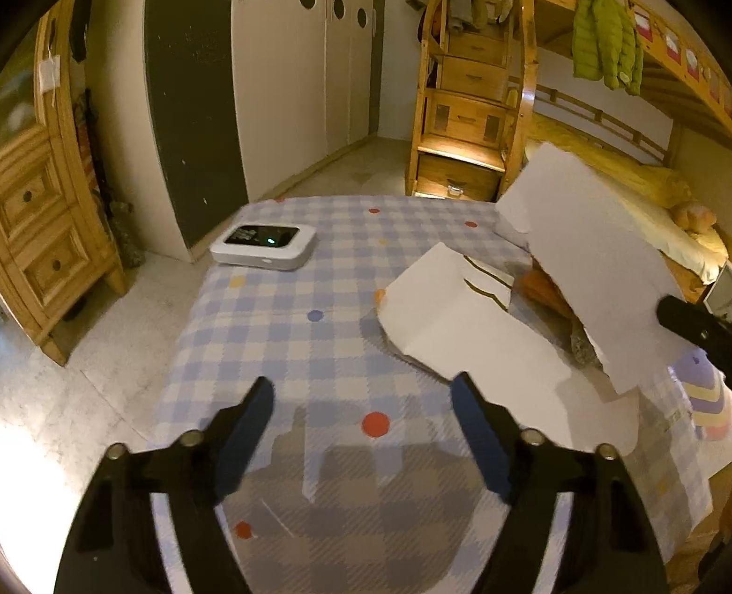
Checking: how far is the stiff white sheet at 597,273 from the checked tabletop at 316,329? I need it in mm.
~195 millimeters.

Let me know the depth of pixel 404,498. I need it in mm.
~115 millimeters.

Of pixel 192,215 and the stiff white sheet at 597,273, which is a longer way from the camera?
Pixel 192,215.

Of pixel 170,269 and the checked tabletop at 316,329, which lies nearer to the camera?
The checked tabletop at 316,329.

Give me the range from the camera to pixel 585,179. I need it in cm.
~13.1 centimeters.

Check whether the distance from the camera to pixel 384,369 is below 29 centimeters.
Yes.

